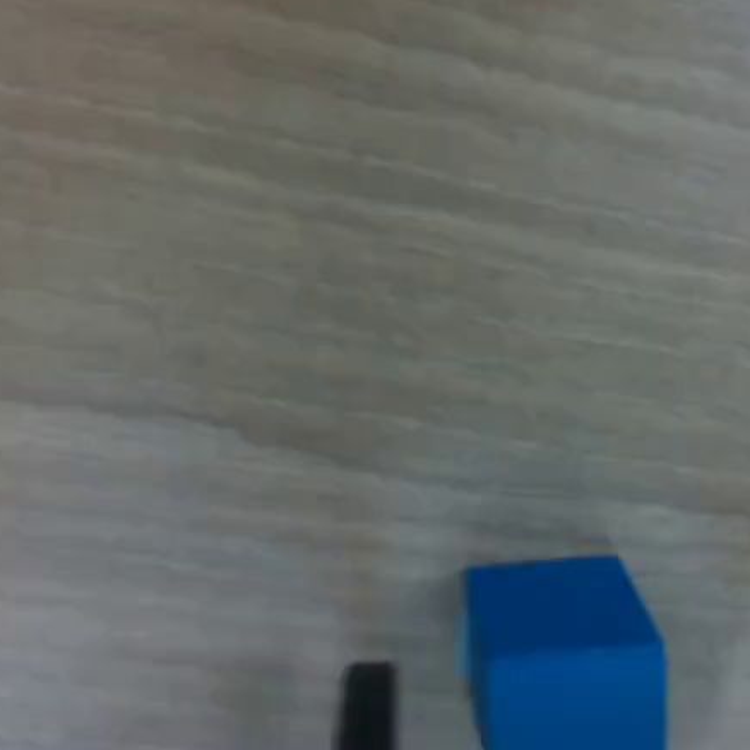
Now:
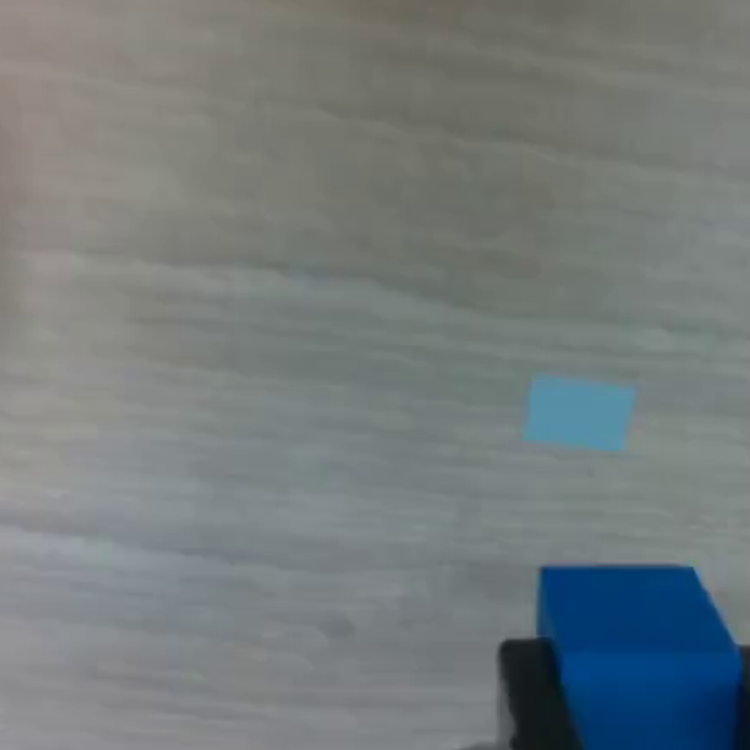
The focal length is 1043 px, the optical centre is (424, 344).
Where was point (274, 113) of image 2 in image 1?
[36, 144]
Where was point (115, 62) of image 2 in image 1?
out of view
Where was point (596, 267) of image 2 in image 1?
[569, 410]
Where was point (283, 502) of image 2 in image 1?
out of view
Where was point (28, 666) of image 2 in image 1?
out of view
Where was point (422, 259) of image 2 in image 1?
[290, 391]
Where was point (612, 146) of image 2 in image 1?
[601, 220]
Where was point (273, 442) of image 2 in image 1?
[37, 681]
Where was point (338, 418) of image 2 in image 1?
[147, 643]
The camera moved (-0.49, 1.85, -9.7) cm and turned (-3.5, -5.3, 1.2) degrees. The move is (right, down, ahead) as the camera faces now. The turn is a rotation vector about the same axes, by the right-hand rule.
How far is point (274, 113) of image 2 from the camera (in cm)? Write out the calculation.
Same point in image 1: (36, 144)
Lens distortion: small
Without the rotation = (36, 144) rotated by (3.5, 5.3, -1.2) degrees = (134, 91)
Shift in x = 134 - 274 = -140 px
Pixels from centre = 134 - 424 = -290 px
Depth = (focal length * move right - pixels from centre * move ahead) / shift = (1043 * (-0.49) - (-290) * (-9.7)) / (-140) = (-511.07 - 2813) / (-140) = -3324.07 / (-140) = 23.7 cm
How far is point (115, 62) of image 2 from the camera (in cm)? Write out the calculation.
Same point in image 1: out of view, so can't triangulate
Depth by eye ~ 23.4 cm
